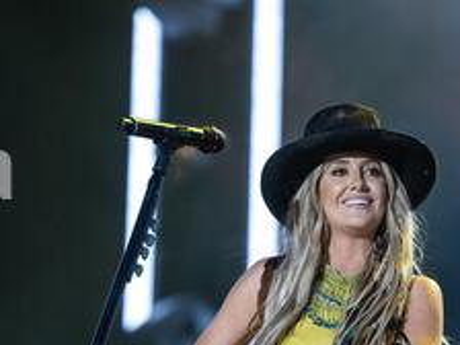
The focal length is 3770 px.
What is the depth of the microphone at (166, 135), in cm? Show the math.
Edge pixels: (121, 129), (226, 140)
Actual size across the view ≈ 24.5 cm
Apparent size = √((226 - 121)² + (140 - 129)²) = 106 px
Distance = focal length · actual size / apparent size = 3770 · 24.5 / 106 = 871.4 cm
